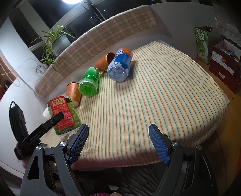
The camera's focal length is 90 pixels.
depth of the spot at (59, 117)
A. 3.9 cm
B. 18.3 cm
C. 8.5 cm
B
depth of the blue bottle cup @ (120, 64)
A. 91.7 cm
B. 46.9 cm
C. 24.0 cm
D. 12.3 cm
C
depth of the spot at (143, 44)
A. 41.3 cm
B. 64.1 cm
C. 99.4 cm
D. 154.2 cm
A
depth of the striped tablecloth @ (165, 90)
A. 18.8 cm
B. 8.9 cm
A
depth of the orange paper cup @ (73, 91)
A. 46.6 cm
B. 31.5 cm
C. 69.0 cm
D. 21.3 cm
B
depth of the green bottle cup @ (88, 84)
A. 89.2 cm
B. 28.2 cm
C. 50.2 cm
B
